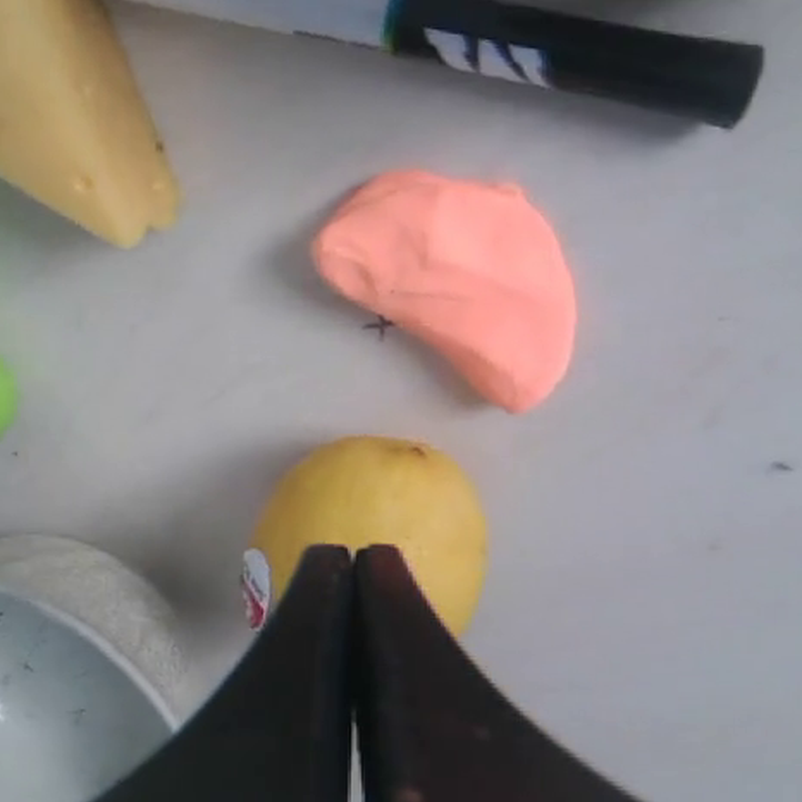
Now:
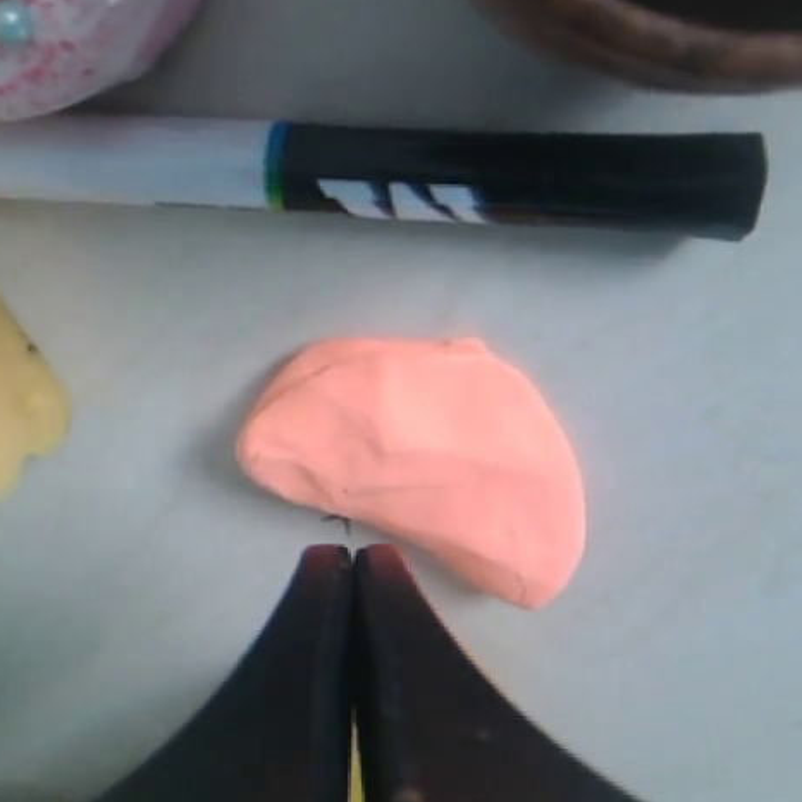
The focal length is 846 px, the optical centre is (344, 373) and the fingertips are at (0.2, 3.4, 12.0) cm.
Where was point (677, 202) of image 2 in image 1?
[691, 85]
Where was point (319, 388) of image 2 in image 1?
[386, 207]
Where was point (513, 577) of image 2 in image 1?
[508, 382]
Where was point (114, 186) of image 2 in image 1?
[264, 11]
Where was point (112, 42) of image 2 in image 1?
out of view
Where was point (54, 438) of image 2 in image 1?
[168, 218]
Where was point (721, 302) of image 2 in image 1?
[710, 183]
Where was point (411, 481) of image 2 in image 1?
[444, 290]
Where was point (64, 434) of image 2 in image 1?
[175, 218]
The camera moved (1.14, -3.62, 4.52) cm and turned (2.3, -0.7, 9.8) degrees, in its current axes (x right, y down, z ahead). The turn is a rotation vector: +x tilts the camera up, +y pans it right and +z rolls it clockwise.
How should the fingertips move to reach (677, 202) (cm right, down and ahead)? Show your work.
Match in image 1: (691, 85)
Lens distortion: small
Corrected for the turn = (691, 85) rotated by (-2.3, 0.7, -9.8) degrees = (647, 66)
Disparity in y = 66 − 202 = -136 px
Pixels from centre = 66 − 373 = -307 px
Depth = (focal length × move down − pixels from centre × move ahead) / disparity = (846 × (-3.62) − (-307) × 4.52) / (-136) = (-3062.52 − (-1387.64)) / (-136) = -1674.88 / (-136) = 12.3 cm
Right of the camera = (x − centre x) × depth / focal length = (677 − 344) × 12.3 / 846 = 4.8 cm
Down from the camera = (y − centre y) × depth / focal length = (202 − 373) × 12.3 / 846 = -2.5 cm
From the fingertips = (right, down, depth) − fingertips = (4.8, -2.5, 12.3) − (0.2, 3.4, 12.0) = (4.6, -5.9, 0.3) cm
Would the fingertips close on that exact spot? no
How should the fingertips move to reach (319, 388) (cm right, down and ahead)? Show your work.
Match in image 1: (386, 207)
Lens distortion: small
Corrected for the turn = (386, 207) rotated by (-2.3, 0.7, -9.8) degrees = (370, 236)
Disparity in y = 236 − 388 = -152 px
Pixels from centre = 236 − 373 = -137 px
Depth = (focal length × move down − pixels from centre × move ahead) / disparity = (846 × (-3.62) − (-137) × 4.52) / (-152) = (-3062.52 − (-619.24)) / (-152) = -2443.28 / (-152) = 16.1 cm
Right of the camera = (x − centre x) × depth / focal length = (319 − 344) × 16.1 / 846 = -0.5 cm
Down from the camera = (y − centre y) × depth / focal length = (388 − 373) × 16.1 / 846 = 0.3 cm
From the fingertips = (right, down, depth) − fingertips = (-0.5, 0.3, 16.1) − (0.2, 3.4, 12.0) = (-0.7, -3.1, 4.1) cm
Would the fingertips close on that exact spot? no
